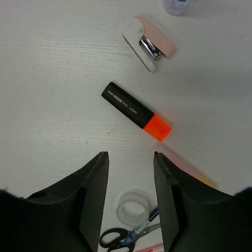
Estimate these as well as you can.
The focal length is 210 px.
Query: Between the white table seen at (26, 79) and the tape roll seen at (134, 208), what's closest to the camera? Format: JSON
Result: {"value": "white table"}
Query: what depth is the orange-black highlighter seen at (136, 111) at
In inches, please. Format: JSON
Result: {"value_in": 10.9}
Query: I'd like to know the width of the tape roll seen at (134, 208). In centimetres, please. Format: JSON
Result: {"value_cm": 5.5}
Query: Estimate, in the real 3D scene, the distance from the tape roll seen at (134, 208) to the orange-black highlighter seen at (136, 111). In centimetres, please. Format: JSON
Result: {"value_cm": 16.1}
